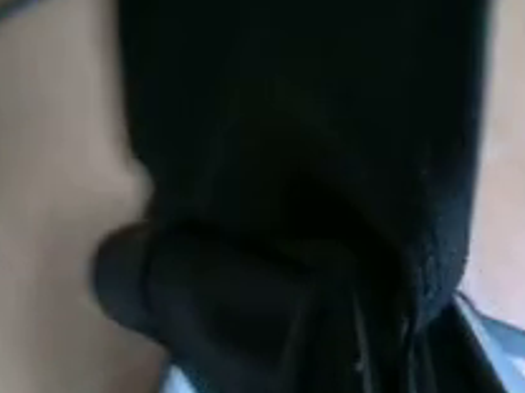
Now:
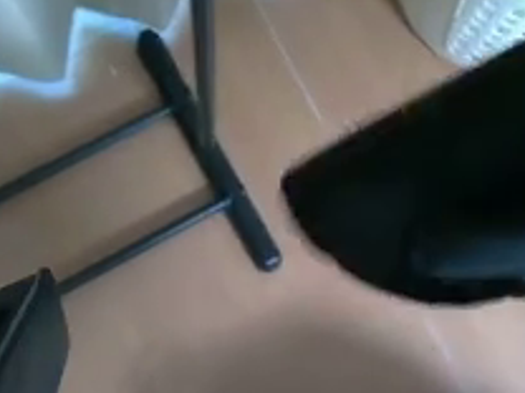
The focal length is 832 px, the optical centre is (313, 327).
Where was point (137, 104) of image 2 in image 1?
out of view
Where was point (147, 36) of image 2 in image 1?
out of view
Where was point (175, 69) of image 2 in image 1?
out of view
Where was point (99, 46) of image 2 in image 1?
out of view
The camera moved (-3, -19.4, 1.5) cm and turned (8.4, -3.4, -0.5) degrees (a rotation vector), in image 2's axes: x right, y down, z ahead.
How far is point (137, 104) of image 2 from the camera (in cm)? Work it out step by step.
In image 1: out of view, so can't triangulate
Estimated depth: about 126.8 cm
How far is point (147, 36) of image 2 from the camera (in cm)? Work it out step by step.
In image 1: out of view, so can't triangulate
Estimated depth: about 125.1 cm
